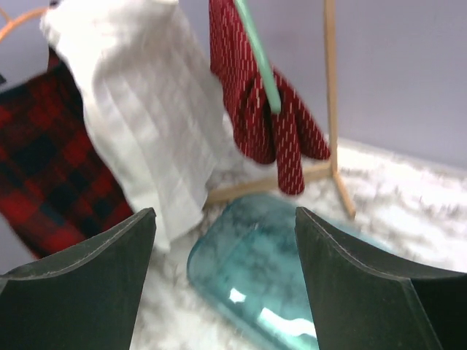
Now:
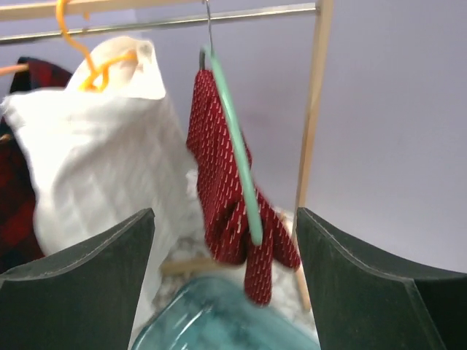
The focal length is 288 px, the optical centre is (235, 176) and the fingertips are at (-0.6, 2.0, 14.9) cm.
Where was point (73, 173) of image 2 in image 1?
[107, 76]
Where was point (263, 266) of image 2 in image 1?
[289, 149]
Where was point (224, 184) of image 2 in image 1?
[241, 71]
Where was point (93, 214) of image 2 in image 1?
[132, 116]
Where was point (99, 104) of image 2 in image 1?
[118, 6]
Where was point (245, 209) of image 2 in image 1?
[261, 82]
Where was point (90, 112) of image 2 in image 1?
[112, 15]
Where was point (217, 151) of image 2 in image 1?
[234, 51]
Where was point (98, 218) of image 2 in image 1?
[137, 121]
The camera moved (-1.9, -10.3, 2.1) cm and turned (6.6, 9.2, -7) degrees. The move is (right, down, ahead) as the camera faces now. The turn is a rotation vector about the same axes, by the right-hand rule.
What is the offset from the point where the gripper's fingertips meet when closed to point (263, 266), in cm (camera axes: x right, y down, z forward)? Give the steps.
Same point in image 1: (289, 149)
Lens distortion: small
Corrected for the turn = (289, 149) rotated by (-6.6, -9.2, 7) degrees = (243, 186)
Parallax in y = 186 − 266 = -80 px
Pixels from centre = 186 − 176 = 10 px
Depth = (focal length × move down − pixels from centre × move ahead) / parallax = (288 × (-10.3) − 10 × 2.1) / (-80) = (-2966.4 − 21) / (-80) = -2987.4 / (-80) = 37.3 cm
Right of the camera = (x − centre x) × depth / focal length = (263 − 235) × 37.3 / 288 = 3.6 cm
Down from the camera = (y − centre y) × depth / focal length = (266 − 176) × 37.3 / 288 = 11.7 cm
Offset = (right, down, depth) − fingertips = (3.6, 11.7, 37.3) − (-0.6, 2.0, 14.9) = (4.2, 9.7, 22.4) cm
Is that point where the fingertips would close? no
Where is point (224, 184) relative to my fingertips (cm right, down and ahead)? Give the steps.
Same point in image 1: (241, 71)
Lens distortion: small
Corrected for the turn = (241, 71) rotated by (-6.6, -9.2, 7) degrees = (206, 105)
Parallax in y = 105 − 184 = -79 px
Pixels from centre = 105 − 176 = -71 px
Depth = (focal length × move down − pixels from centre × move ahead) / parallax = (288 × (-10.3) − (-71) × 2.1) / (-79) = (-2966.4 − (-149.1)) / (-79) = -2817.3 / (-79) = 35.7 cm
Right of the camera = (x − centre x) × depth / focal length = (224 − 235) × 35.7 / 288 = -1.4 cm
Down from the camera = (y − centre y) × depth / focal length = (184 − 176) × 35.7 / 288 = 1.0 cm
Offset = (right, down, depth) − fingertips = (-1.4, 1.0, 35.7) − (-0.6, 2.0, 14.9) = (-0.8, -1.0, 20.8) cm
Is that point where the fingertips would close? no
